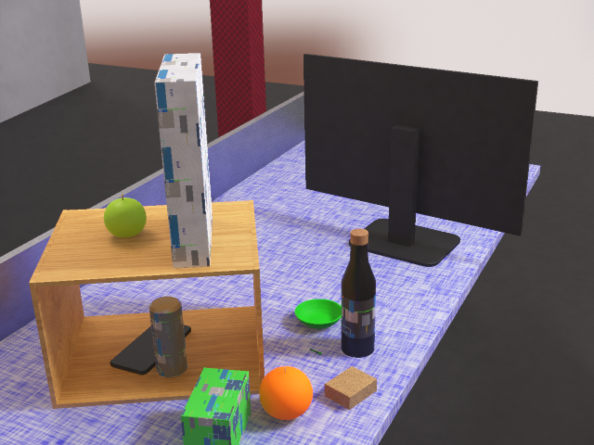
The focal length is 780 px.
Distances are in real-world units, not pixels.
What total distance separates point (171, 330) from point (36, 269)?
0.234 metres

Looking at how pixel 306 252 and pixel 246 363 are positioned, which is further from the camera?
pixel 306 252

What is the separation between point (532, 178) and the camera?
213.5 cm

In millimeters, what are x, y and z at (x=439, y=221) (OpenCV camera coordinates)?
(347, -3, 1889)

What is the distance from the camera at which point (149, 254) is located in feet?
4.062

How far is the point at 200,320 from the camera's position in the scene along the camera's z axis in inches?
58.28

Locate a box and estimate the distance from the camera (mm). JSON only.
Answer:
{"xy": [217, 408], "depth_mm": 1121}

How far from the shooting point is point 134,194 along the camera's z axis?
5.675ft

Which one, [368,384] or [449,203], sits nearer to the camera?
[368,384]

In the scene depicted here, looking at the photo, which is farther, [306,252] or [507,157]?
[306,252]

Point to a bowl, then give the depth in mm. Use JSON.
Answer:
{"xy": [318, 312], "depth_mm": 1500}

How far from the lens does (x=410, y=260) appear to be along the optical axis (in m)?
1.687

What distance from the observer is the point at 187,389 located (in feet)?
4.207

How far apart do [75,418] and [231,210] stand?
436mm

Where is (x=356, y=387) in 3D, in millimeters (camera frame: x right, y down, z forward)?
(96, 267, 1248)

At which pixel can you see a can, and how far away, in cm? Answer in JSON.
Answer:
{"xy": [168, 336], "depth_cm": 127.4}

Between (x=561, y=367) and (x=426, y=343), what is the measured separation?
1449 mm

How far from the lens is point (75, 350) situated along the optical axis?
54.90 inches

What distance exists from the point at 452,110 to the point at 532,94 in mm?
169

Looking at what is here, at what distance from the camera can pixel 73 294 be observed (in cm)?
142.2
